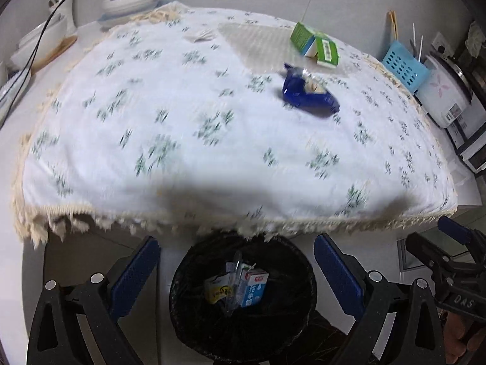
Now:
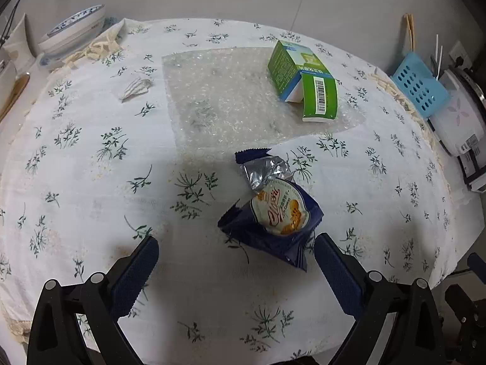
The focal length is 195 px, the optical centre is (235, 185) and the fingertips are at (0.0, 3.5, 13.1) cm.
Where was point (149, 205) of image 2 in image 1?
[230, 83]
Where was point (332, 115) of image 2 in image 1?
[335, 63]
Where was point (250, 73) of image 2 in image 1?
[280, 40]
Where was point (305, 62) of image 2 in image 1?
[316, 33]
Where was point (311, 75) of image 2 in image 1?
[321, 39]
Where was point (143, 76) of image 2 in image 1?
[208, 31]
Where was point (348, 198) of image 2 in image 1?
[354, 107]
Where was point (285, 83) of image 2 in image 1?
[304, 44]
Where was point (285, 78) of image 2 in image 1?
[304, 42]
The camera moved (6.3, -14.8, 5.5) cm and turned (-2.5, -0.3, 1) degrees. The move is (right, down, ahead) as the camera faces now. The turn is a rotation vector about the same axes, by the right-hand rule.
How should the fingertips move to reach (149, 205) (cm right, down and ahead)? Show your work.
Same point in image 1: (230, 83)
Lens distortion: too large to triangulate
Depth by eye ≈ 14.9 cm
Right of the camera ≈ -7.1 cm
Down from the camera ≈ 1.7 cm
From the fingertips = (right, down, depth) − fingertips = (-7.1, 1.7, 14.9) − (0.0, 3.5, 13.1) = (-7.1, -1.8, 1.8) cm
Between the fingers? no
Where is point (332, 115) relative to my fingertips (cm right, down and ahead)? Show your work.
Same point in image 1: (335, 63)
Lens distortion: too large to triangulate
Depth by eye ≈ 18.9 cm
Right of the camera ≈ 10.9 cm
Down from the camera ≈ -7.9 cm
From the fingertips = (right, down, depth) − fingertips = (10.9, -7.9, 18.9) − (0.0, 3.5, 13.1) = (10.9, -11.4, 5.8) cm
Between the fingers? no
